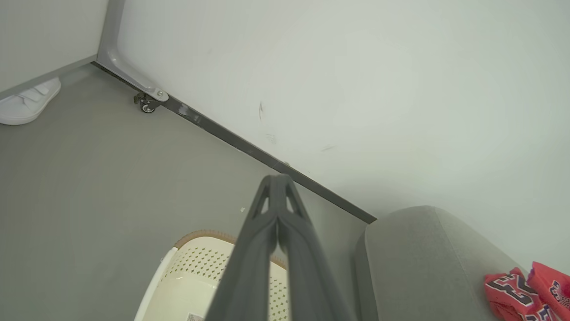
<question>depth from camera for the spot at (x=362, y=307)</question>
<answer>Approximately 0.666 m.</answer>
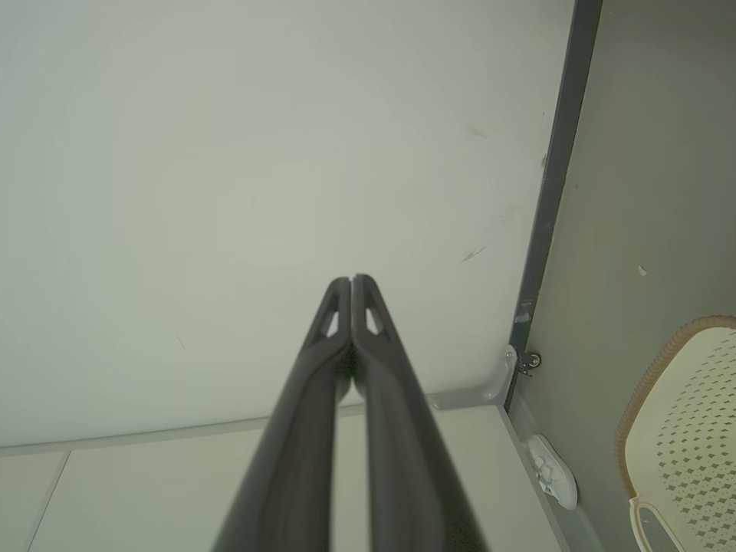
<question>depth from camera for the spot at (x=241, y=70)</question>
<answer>Approximately 0.541 m.</answer>
